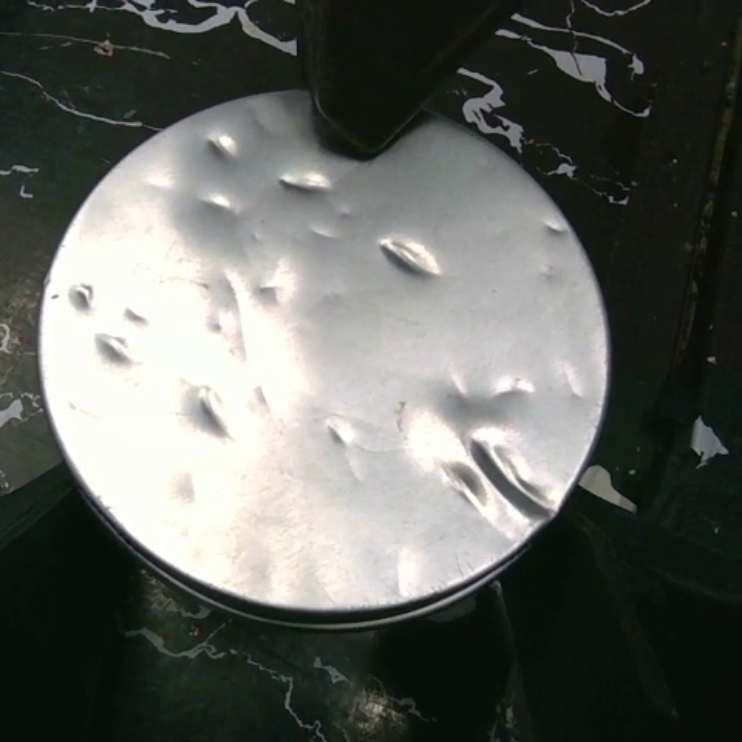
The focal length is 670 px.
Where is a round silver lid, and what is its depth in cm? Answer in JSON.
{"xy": [322, 340], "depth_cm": 9.3}
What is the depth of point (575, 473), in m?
0.088
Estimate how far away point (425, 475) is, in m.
0.087
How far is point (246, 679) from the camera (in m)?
0.138
